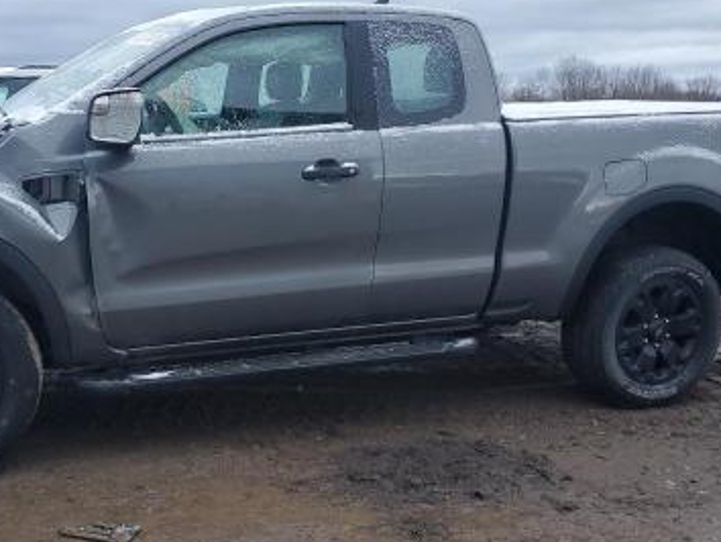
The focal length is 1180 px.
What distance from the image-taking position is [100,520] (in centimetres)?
435

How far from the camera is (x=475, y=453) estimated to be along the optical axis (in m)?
5.29

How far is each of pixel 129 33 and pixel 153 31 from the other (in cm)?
33

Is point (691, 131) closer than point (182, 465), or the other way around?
point (182, 465)

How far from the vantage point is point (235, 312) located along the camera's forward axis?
5097 mm

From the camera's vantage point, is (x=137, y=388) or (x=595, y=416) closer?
(x=137, y=388)

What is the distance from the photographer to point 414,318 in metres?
5.56

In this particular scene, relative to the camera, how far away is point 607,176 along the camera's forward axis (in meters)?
5.82

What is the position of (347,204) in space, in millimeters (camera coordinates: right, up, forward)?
(-60, 293, 5215)

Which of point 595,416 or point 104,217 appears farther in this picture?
point 595,416

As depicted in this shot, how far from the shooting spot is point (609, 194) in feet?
19.1

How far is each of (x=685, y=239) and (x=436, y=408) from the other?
5.32ft

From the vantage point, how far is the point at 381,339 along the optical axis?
557cm

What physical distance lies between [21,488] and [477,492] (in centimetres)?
185

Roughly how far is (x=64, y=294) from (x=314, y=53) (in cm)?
157

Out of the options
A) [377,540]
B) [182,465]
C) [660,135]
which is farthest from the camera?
[660,135]

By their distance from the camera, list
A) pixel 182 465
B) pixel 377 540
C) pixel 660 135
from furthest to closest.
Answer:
pixel 660 135 → pixel 182 465 → pixel 377 540

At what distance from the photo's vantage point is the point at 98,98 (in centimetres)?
471

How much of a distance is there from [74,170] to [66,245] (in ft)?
1.02

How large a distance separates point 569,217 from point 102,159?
7.49 feet

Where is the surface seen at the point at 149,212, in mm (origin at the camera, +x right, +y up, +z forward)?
(-877, 242, 4848)

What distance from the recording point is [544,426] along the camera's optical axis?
5.74 metres

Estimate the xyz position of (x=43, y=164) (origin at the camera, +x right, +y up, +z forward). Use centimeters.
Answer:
(-130, 44, 475)
